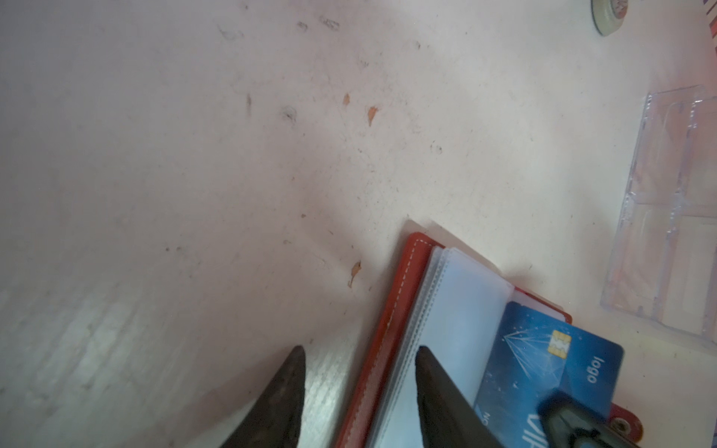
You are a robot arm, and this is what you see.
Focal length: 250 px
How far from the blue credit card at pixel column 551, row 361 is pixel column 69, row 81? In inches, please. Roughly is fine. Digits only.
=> 8
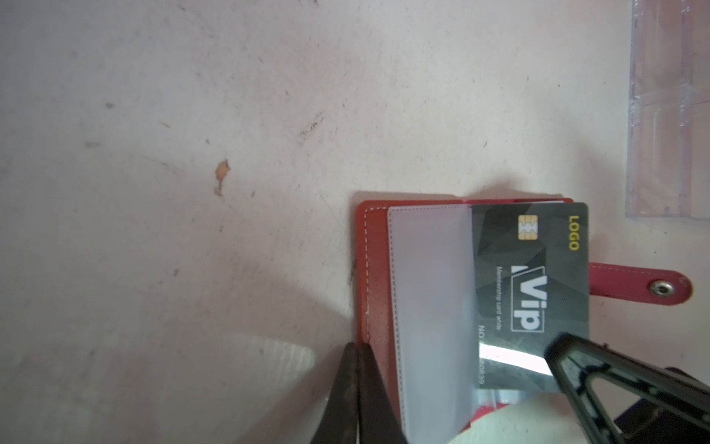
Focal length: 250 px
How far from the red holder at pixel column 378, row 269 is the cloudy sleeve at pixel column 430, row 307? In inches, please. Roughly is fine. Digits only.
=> 1
